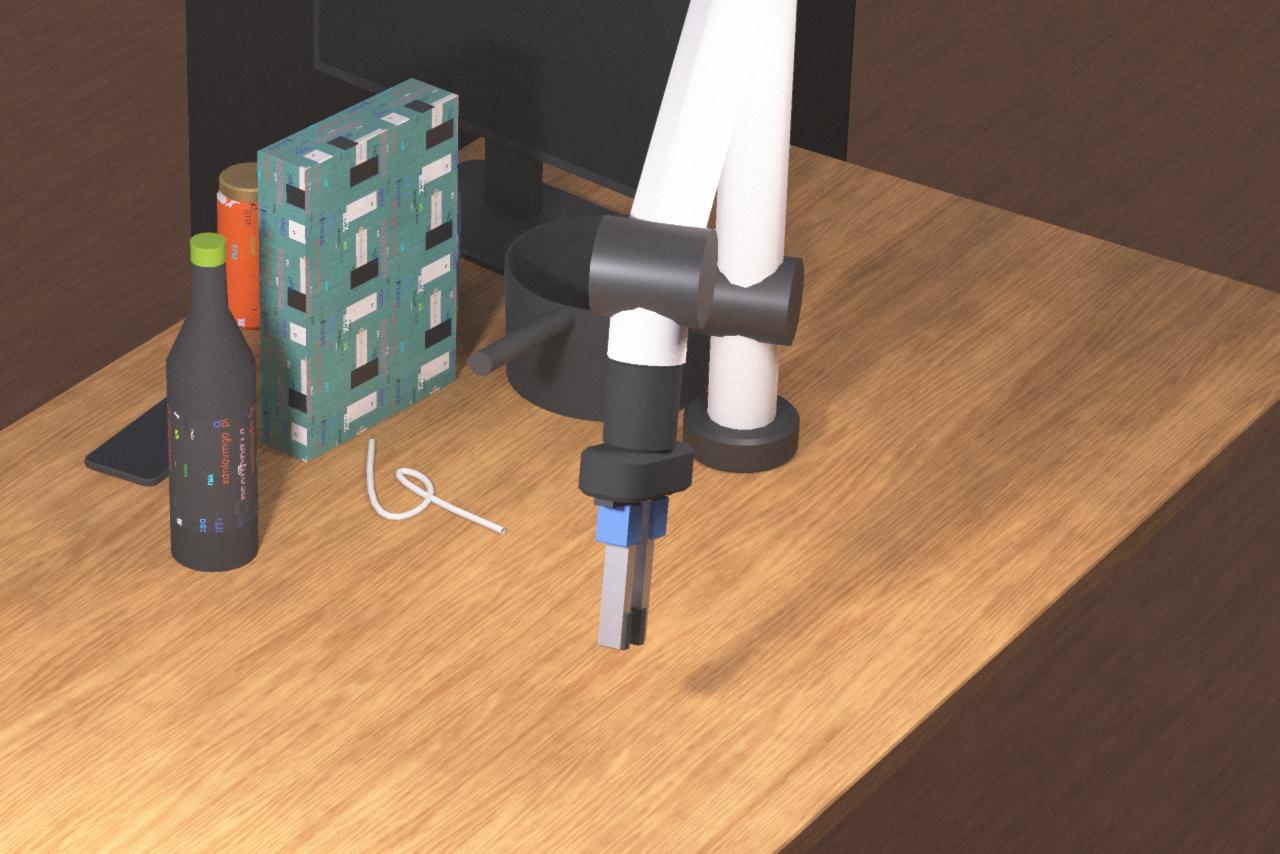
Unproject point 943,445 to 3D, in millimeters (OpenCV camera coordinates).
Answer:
(278, 17, 3972)

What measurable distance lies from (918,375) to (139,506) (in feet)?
2.485

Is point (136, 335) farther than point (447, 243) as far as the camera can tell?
Yes

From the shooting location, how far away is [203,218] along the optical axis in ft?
18.171

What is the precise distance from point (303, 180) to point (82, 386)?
1.243 feet

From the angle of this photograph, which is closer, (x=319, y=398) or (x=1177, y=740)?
(x=319, y=398)

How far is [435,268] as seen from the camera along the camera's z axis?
396.6 cm

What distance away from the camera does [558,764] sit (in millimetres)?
3500

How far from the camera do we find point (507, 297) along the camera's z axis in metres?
4.009

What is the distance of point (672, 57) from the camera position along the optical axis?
4.090 meters

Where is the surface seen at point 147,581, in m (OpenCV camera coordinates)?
(-0.422, 0.133, 3.725)

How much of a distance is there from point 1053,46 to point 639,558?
11.007 ft

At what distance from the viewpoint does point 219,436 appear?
367.7cm

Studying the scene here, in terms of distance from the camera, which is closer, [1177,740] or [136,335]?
[1177,740]

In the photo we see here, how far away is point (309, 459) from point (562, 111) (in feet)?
1.655

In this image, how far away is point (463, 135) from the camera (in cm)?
547.3

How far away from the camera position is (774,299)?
3838 mm
